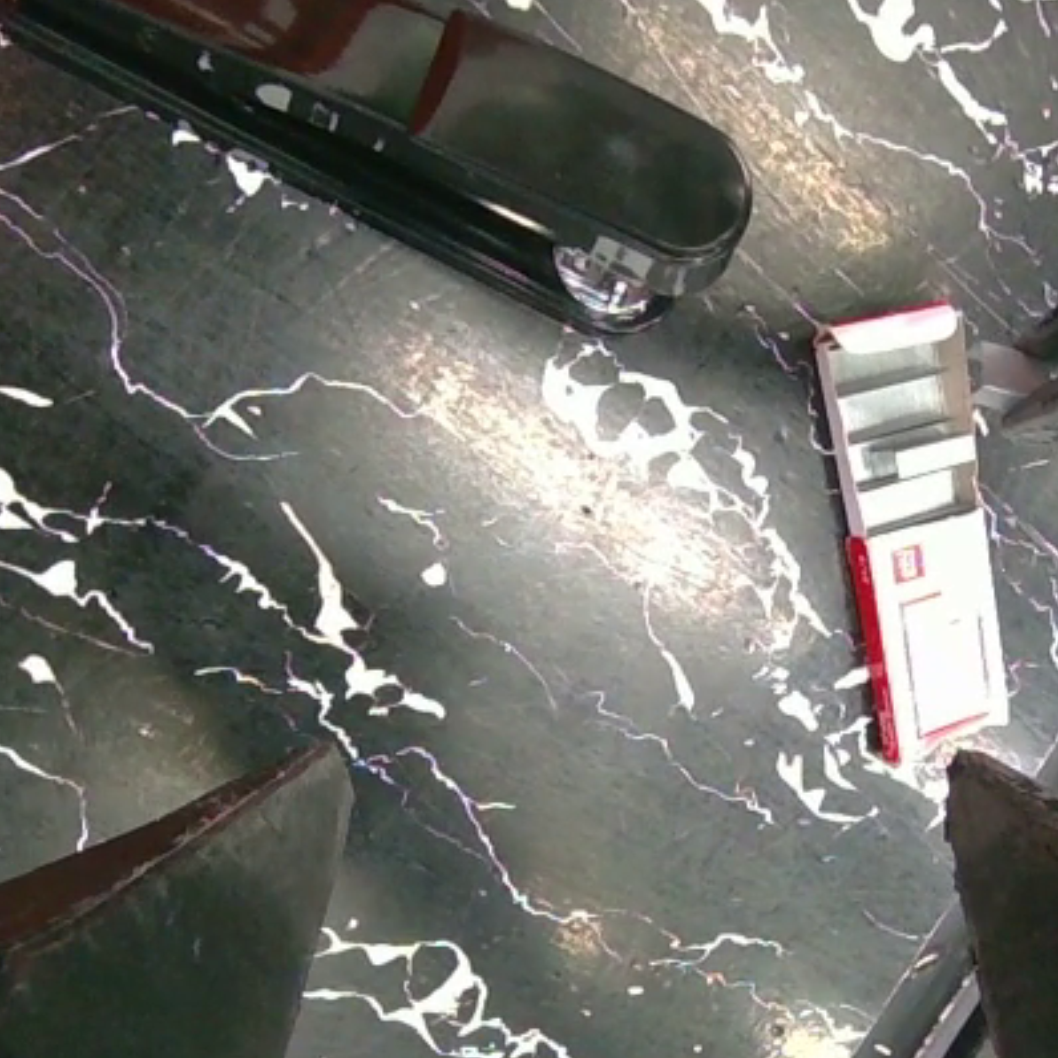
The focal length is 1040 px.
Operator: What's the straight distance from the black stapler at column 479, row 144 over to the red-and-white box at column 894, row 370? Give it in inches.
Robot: 5.3 inches
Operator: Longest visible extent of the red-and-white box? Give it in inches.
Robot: 4.7 inches
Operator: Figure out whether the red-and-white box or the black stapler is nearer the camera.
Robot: the black stapler
